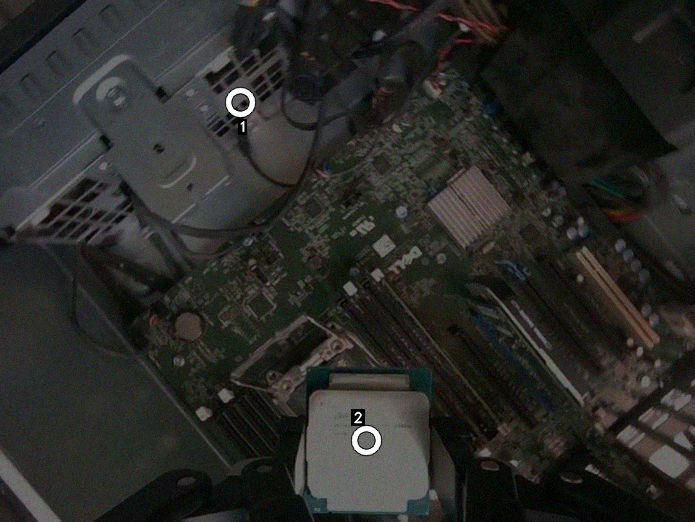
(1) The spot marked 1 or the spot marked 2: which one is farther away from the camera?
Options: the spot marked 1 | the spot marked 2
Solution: the spot marked 1
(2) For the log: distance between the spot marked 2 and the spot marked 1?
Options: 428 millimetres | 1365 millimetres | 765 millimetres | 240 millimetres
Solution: 240 millimetres
